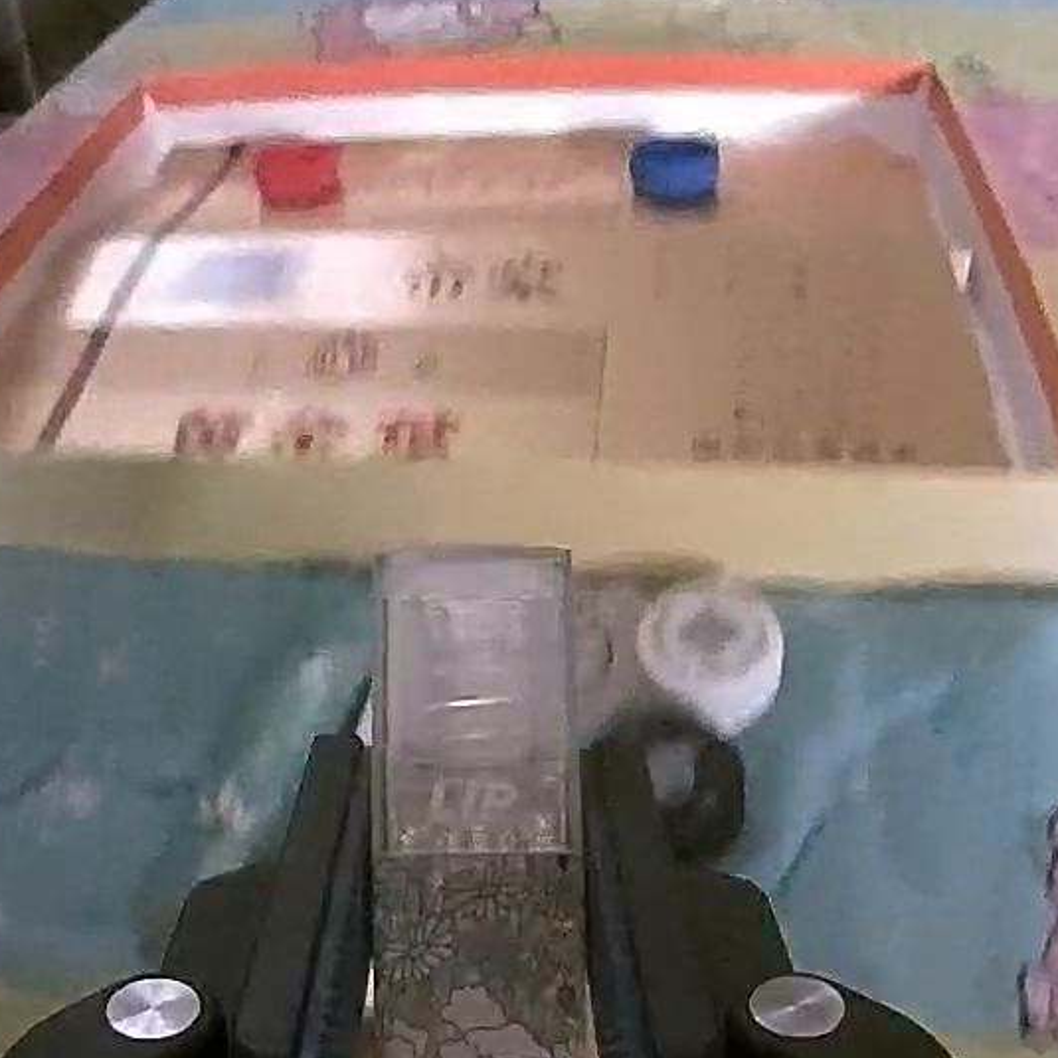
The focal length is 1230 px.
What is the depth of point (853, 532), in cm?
24.7
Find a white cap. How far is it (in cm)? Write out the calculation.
Pixel: (710, 641)
Endpoints: (661, 595), (771, 704)
Apparent span = √((771 - 661)² + (704 - 595)²) = 155 px
True span ≈ 3.1 cm
Depth = focal length × true span / apparent span = 1230 × 3.1 / 155 = 24.6 cm
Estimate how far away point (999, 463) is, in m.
0.283
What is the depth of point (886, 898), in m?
0.198
